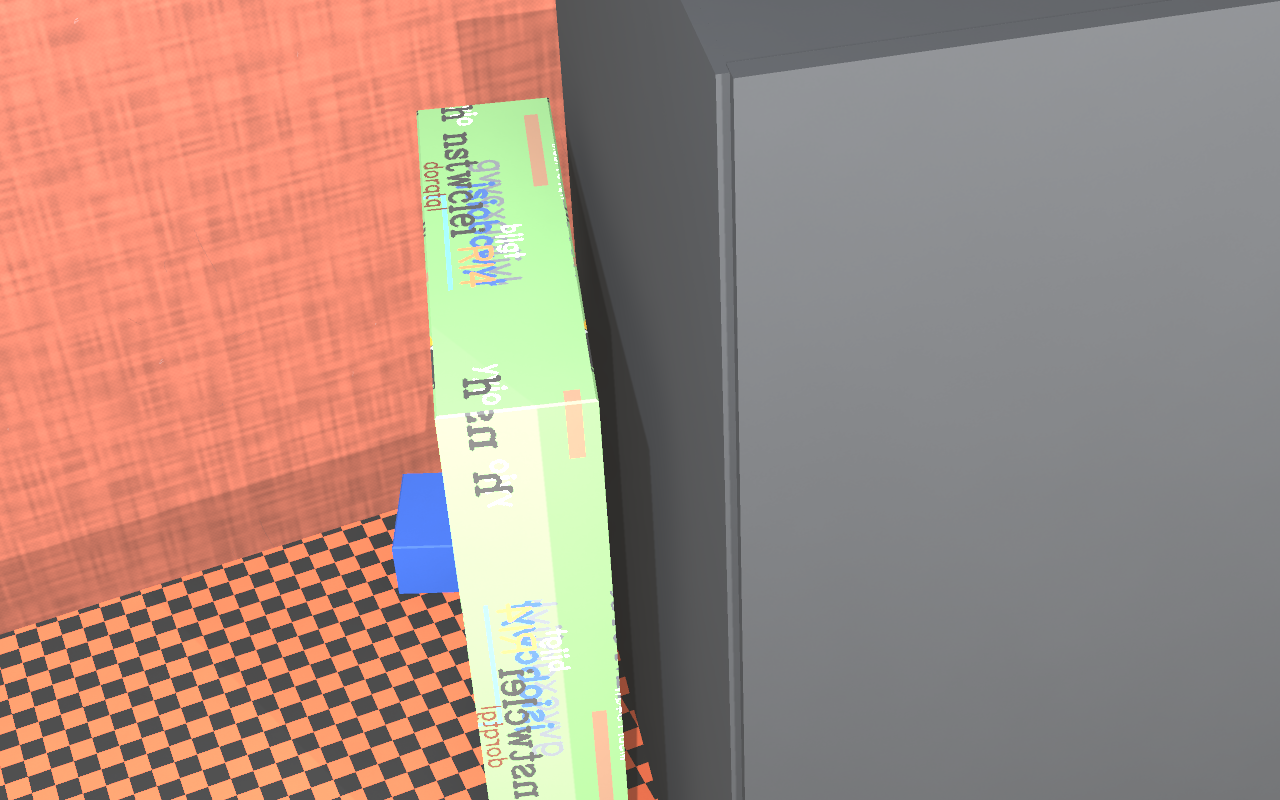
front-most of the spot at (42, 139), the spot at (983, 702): the spot at (983, 702)
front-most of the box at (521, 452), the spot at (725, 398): the spot at (725, 398)
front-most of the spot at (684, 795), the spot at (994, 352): the spot at (994, 352)
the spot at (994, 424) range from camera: 562 mm
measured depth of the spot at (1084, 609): 619 mm
